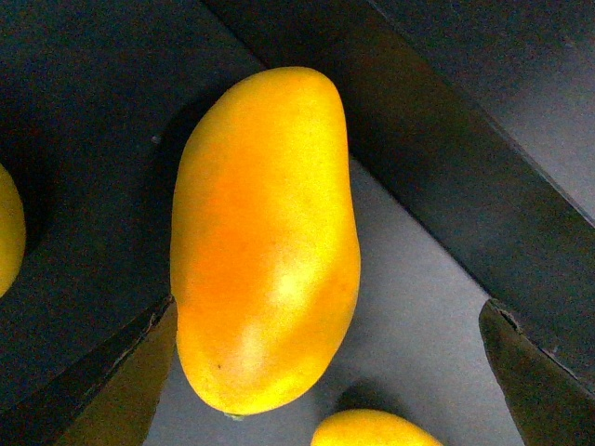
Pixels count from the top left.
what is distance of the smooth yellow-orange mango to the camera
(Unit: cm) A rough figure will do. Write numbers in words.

ten centimetres

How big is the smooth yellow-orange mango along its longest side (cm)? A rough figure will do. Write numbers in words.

ten centimetres

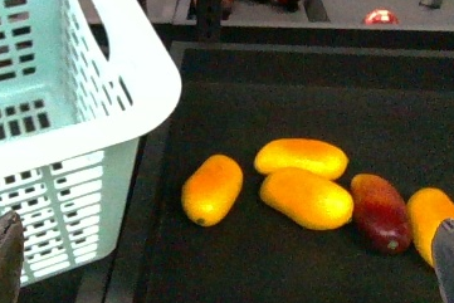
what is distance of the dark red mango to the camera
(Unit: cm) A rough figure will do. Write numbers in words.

fifty-nine centimetres

